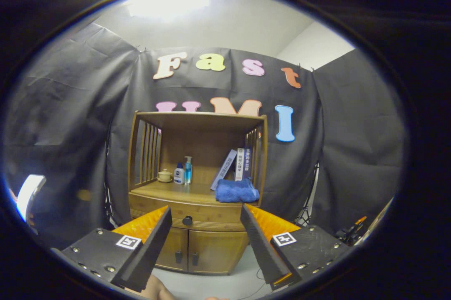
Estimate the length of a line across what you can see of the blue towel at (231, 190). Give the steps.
Real size ≈ 16.0 cm
Opposite edges: (216, 190), (257, 190)
Apparent size = 257 - 216 = 41 px
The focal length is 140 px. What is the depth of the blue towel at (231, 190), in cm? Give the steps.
Depth = focal length * real size / apparent size = 140 * 16.0 / 41 = 54.6 cm
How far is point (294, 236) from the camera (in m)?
0.062
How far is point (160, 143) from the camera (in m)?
0.845
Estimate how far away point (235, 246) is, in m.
0.472
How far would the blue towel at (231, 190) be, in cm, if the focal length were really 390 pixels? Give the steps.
Depth = focal length * real size / apparent size = 390 * 16.0 / 41 = 152.2 cm
